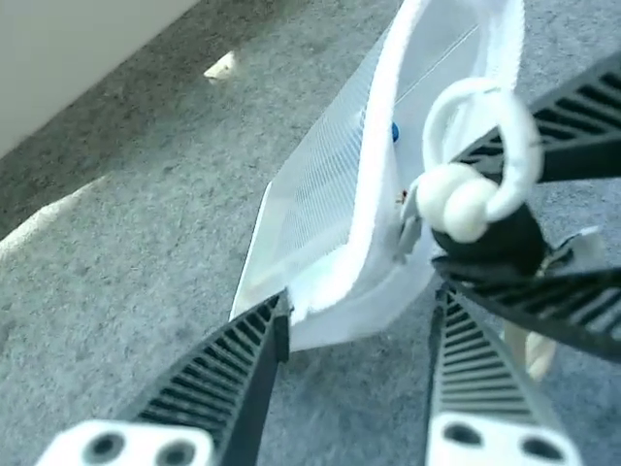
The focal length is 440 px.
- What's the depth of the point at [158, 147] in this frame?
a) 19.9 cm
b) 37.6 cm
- b
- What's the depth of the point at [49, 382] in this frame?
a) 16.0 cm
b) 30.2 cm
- b
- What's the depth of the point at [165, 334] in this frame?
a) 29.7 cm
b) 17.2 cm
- a
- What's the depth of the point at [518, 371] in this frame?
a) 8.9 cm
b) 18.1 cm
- a
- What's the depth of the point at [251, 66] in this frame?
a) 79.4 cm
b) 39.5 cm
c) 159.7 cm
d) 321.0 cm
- b
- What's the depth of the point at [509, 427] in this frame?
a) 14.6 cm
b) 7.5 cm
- b
